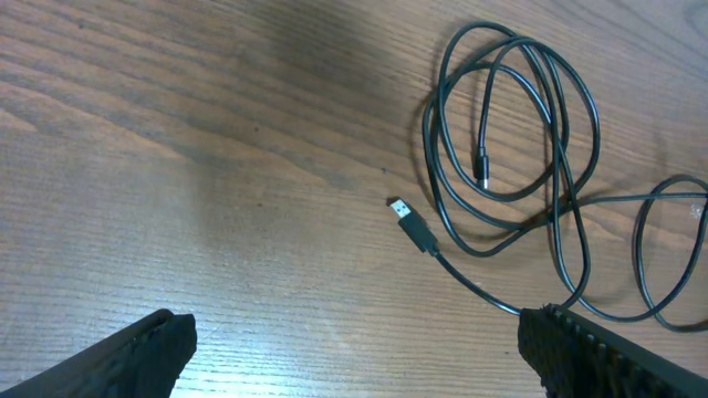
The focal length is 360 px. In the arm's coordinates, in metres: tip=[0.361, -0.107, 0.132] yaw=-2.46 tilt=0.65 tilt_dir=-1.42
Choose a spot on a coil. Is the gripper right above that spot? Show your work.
Coil: at (520, 132)
Spot straight below the gripper: (275, 272)
Error right in the image ≈ 0.197 m
Error up in the image ≈ 0.109 m
Image right, in the arm's axes = (cos(yaw), sin(yaw)) = (cos(-2.46), sin(-2.46)) = (-0.777, -0.630)
Image up, in the arm's axes = (-sin(yaw), cos(yaw)) = (0.630, -0.777)
Move = error right · image right + error up · image up = 0.197 · (-0.777, -0.630) + 0.109 · (0.630, -0.777) = (-0.084, -0.209) m
New position = tip + move = (0.361, -0.107) + (-0.084, -0.209) = (0.277, -0.316) m
Length of the move = √((-0.084)² + (-0.209)²) = 0.225 m
Lined up (within 0.02 m)? 0.225 ≥ 0.02, so no
